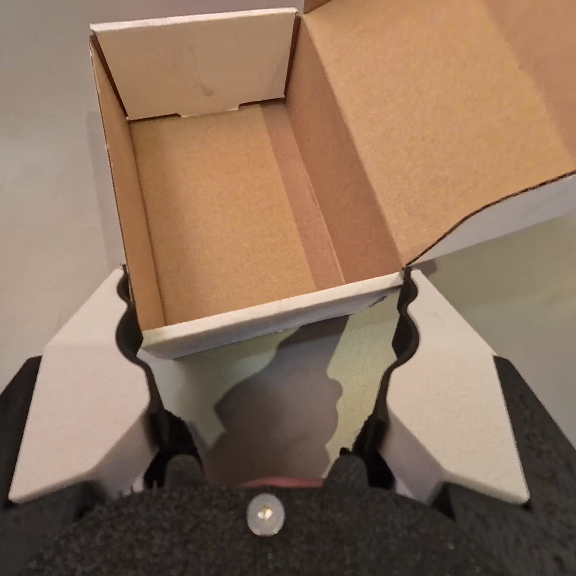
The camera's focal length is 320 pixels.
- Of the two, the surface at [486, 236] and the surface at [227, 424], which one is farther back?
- The surface at [227, 424].
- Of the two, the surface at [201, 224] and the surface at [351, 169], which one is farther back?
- The surface at [201, 224].
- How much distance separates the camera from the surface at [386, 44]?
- 6.0 inches.
